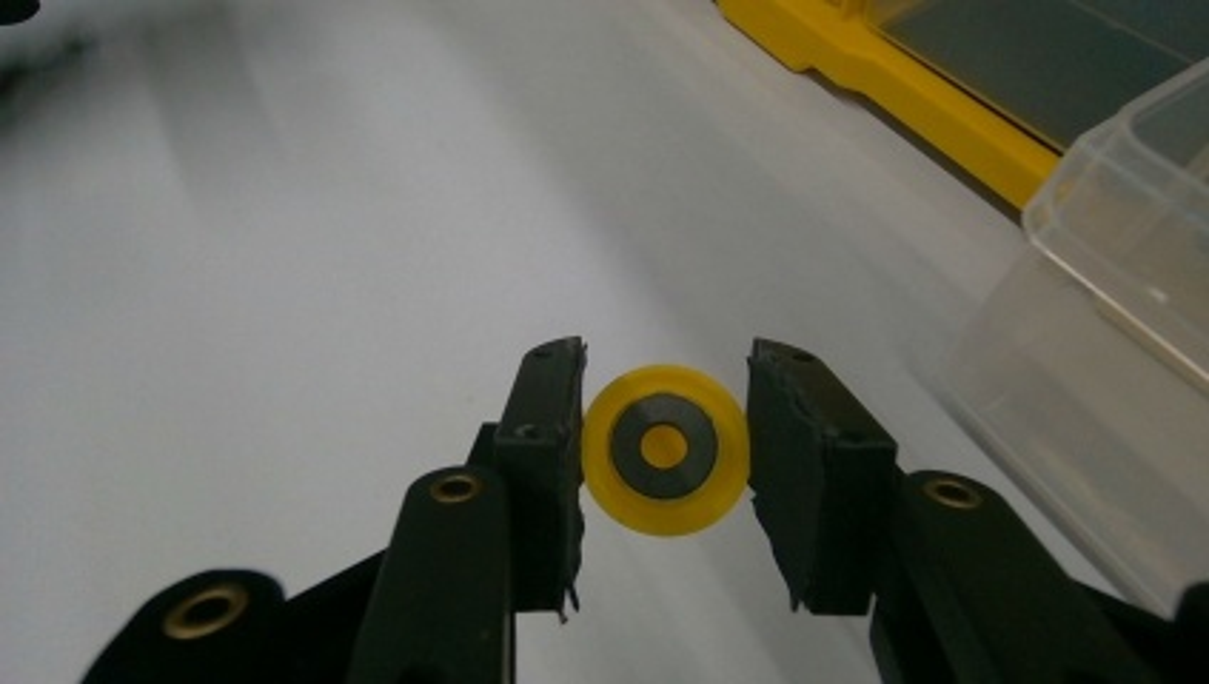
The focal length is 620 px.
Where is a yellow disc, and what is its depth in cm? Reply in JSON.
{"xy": [685, 514], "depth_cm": 8.6}
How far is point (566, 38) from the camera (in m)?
0.274
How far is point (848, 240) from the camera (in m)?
0.207
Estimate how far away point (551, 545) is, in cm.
7.3
